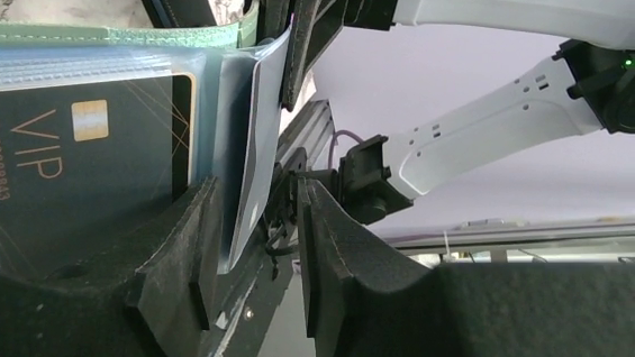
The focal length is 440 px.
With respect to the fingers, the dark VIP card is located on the left.
